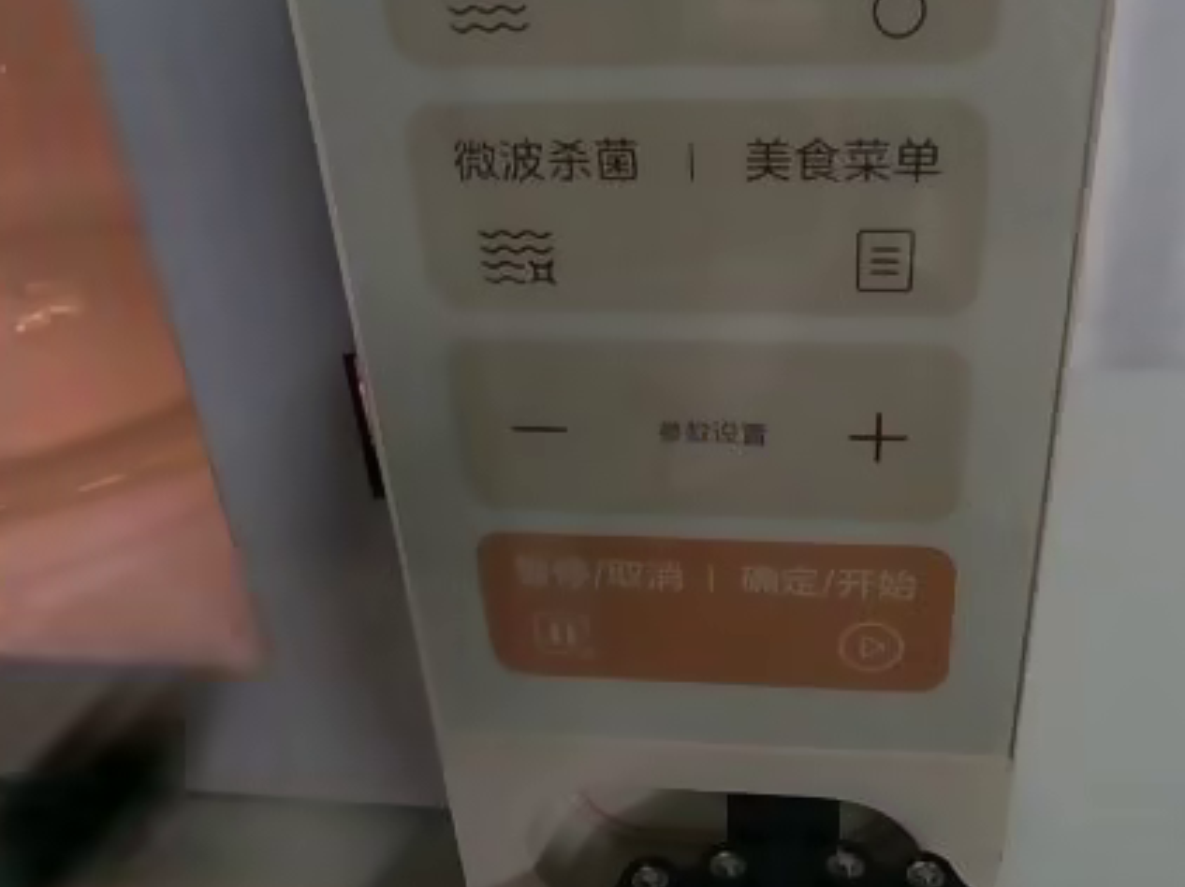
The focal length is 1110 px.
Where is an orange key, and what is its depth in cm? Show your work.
Location: (711, 610)
Edges: (485, 604), (953, 621)
Size in pixels = √((953 - 485)² + (621 - 604)²) = 468 px
Real size ≈ 5.8 cm
Depth = focal length × real size / size in pixels = 1110 × 5.8 / 468 = 13.8 cm
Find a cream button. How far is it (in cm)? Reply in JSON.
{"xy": [582, 854], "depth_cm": 16.1}
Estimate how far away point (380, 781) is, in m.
0.20
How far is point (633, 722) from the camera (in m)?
0.15
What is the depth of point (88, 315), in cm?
30.7
